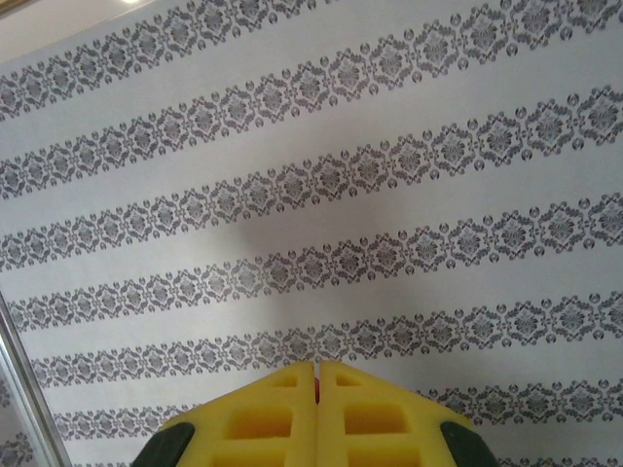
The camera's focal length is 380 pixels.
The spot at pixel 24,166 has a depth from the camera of 707 mm.
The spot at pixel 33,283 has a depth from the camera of 767 mm.
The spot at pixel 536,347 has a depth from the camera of 560 mm.
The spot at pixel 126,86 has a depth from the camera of 626 mm.
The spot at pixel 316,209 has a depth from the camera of 598 mm.
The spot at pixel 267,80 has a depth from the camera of 570 mm.
